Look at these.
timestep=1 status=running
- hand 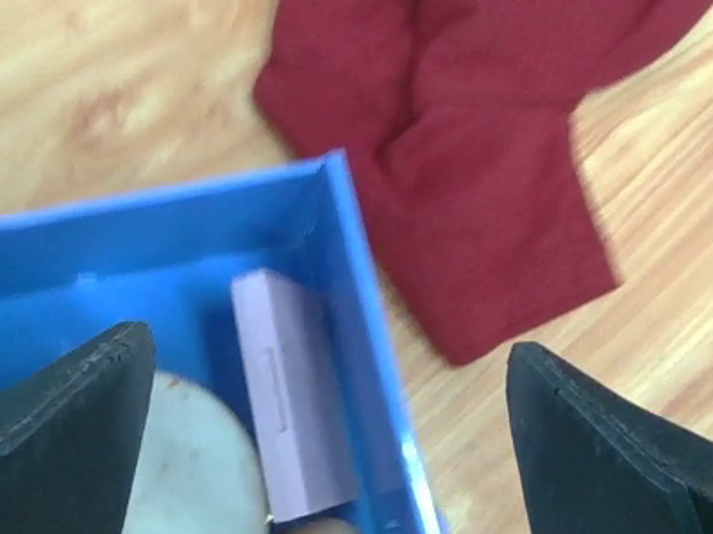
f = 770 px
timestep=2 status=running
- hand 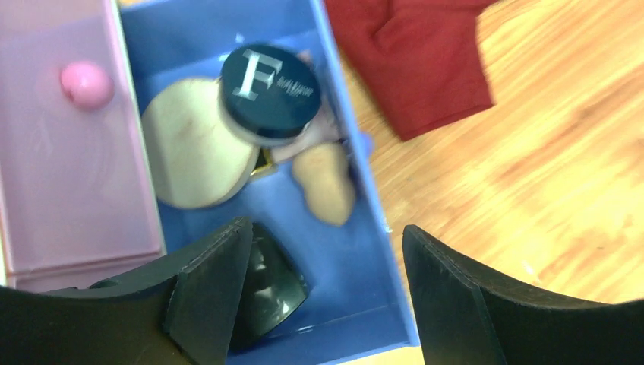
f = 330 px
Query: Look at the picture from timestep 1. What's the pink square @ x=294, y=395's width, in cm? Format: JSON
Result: {"answer_cm": 3.0}
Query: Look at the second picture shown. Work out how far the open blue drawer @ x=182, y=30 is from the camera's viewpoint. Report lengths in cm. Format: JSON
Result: {"answer_cm": 21.6}
